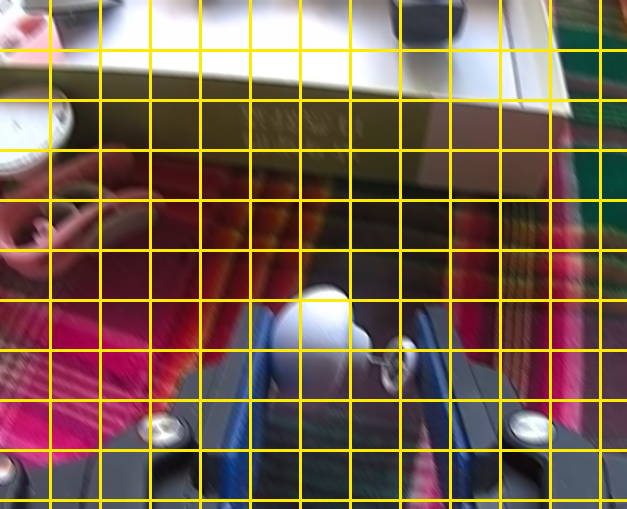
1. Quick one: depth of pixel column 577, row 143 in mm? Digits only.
175
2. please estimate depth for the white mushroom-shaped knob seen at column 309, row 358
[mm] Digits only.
107
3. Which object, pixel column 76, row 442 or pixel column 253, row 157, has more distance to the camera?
pixel column 253, row 157
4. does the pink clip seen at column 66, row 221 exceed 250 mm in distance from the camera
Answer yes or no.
no
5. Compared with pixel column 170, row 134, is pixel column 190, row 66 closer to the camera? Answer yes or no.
no
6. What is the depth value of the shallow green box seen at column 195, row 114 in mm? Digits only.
152
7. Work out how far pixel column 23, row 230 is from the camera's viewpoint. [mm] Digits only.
145
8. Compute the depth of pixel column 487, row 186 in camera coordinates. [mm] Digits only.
159
